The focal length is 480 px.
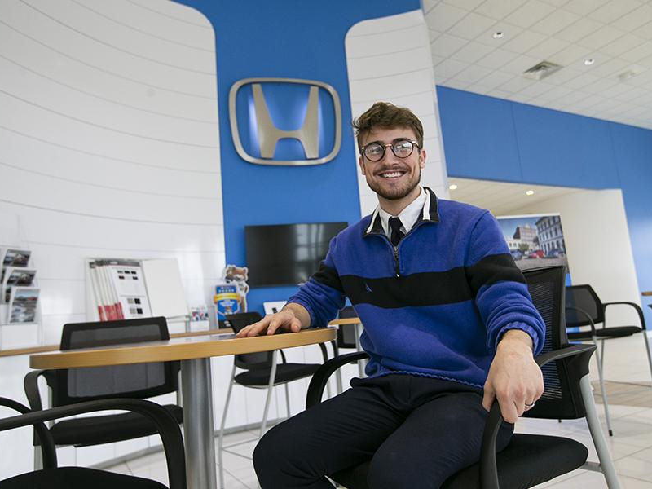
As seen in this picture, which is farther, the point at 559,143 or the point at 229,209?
the point at 559,143

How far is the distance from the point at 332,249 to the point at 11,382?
2.12 meters

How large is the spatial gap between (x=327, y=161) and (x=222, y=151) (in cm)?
99

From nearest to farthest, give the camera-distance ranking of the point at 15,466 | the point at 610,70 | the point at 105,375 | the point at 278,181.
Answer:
the point at 105,375 → the point at 15,466 → the point at 278,181 → the point at 610,70

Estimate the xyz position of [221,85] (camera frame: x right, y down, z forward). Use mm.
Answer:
(-983, -1496, 4479)

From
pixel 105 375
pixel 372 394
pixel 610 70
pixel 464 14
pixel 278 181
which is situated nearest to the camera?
pixel 372 394

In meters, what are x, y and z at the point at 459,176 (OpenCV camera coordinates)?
(1.94, -0.99, 6.92)

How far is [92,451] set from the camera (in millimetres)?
2926

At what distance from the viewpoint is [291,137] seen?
15.2 feet

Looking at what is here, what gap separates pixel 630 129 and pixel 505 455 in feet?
33.5

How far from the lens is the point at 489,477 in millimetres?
874

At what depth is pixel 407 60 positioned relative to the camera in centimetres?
484

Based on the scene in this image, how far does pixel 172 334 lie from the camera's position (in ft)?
11.3

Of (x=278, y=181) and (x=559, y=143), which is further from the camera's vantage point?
(x=559, y=143)

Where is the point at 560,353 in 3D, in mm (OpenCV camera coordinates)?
(512, 237, 1037)

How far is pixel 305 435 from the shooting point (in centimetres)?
110

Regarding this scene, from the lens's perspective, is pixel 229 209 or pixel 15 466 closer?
pixel 15 466

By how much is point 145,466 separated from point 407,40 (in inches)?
175

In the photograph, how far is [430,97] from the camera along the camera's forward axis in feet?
15.7

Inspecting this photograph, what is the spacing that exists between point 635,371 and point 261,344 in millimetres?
5327

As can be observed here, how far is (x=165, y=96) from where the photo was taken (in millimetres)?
4123

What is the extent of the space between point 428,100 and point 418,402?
413 cm

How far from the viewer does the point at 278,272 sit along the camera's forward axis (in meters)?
4.41
